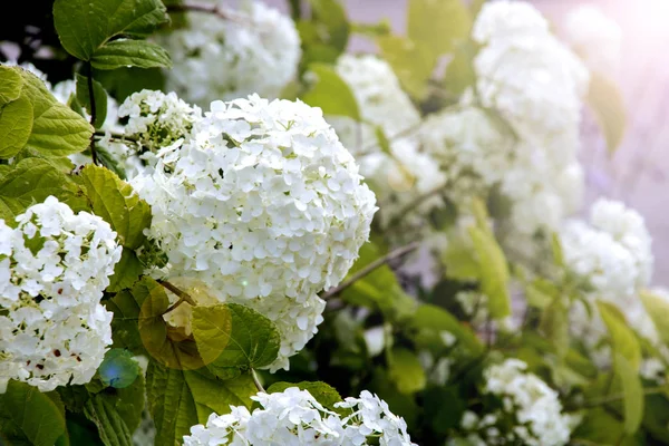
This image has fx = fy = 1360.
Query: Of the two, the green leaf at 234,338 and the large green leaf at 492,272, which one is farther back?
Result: The large green leaf is further.
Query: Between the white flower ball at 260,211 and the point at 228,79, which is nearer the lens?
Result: The white flower ball at 260,211 is closest.
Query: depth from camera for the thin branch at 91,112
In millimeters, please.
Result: That's 1014 mm.
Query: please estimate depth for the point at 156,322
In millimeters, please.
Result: 951 mm.
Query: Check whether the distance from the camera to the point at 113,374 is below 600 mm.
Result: No
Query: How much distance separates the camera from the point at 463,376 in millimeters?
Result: 1622 mm, roughly.
